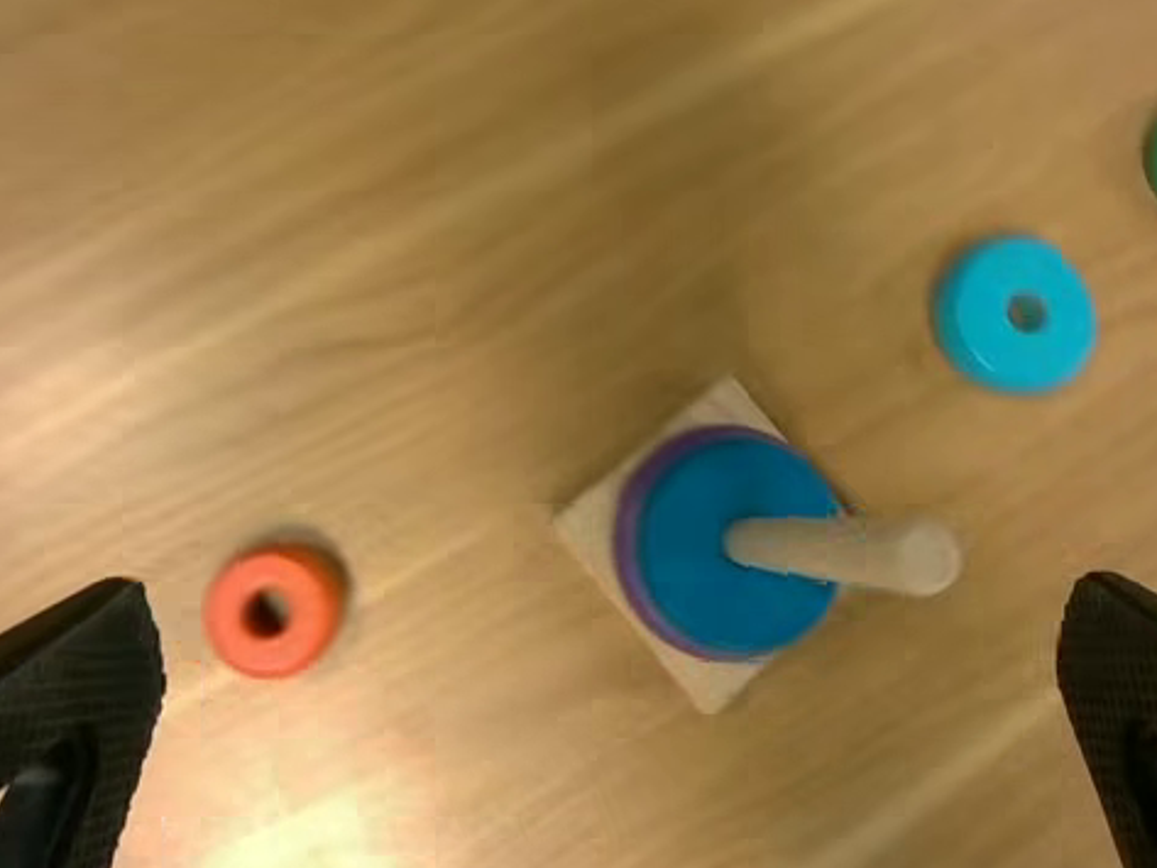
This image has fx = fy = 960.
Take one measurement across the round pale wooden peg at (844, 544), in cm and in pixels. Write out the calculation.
Real size ≈ 1.5 cm
Endpoints: (841, 582), (847, 514)
Size in pixels = √((847 − 841)² + (582 − 514)²) = 68 px
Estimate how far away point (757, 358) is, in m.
0.369
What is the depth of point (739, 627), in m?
0.290
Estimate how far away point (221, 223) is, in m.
0.355
